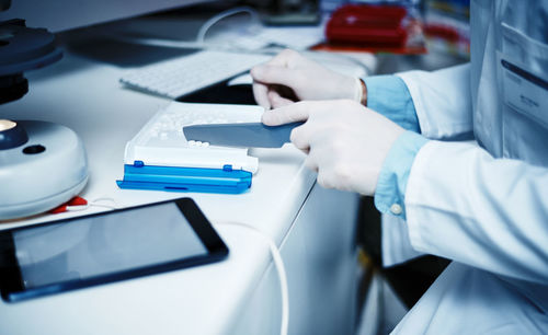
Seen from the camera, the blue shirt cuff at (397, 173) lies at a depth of 66.3 centimetres.
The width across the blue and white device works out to 12.7 centimetres.
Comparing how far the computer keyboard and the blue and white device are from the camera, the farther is the computer keyboard.
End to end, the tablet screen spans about 16.3 centimetres.
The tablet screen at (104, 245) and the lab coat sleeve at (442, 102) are 53.6 centimetres apart.
